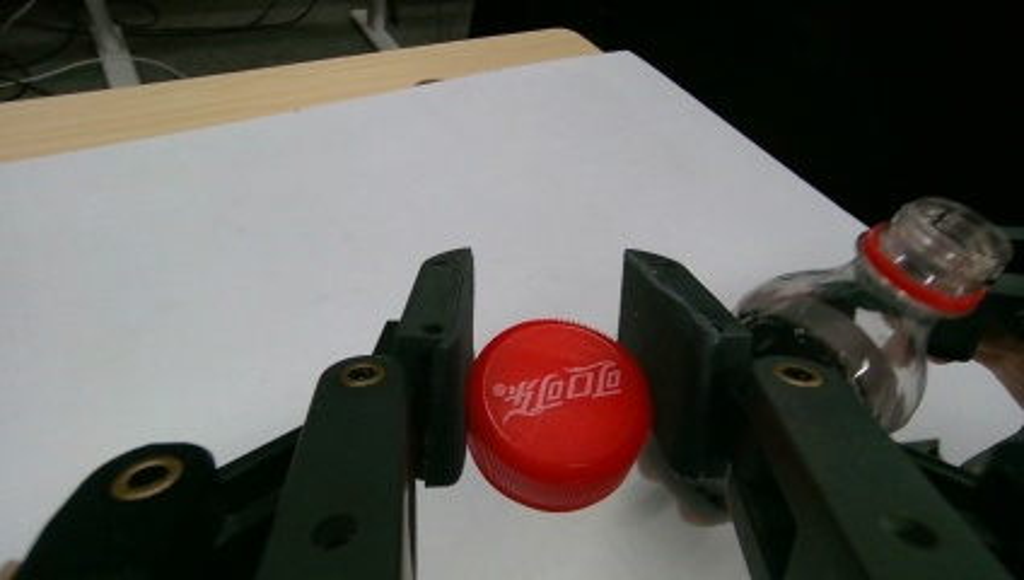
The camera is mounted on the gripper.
* **the red cap est. width:** 3 centimeters
* **range to the red cap:** 9 centimeters
